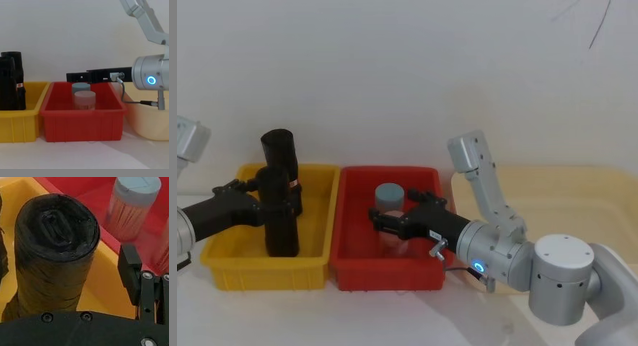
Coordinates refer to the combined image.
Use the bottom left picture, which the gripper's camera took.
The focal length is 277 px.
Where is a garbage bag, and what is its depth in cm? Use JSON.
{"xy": [53, 234], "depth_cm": 14.0}
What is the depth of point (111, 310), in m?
0.28
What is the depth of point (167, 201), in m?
0.39
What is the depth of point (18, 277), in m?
0.17
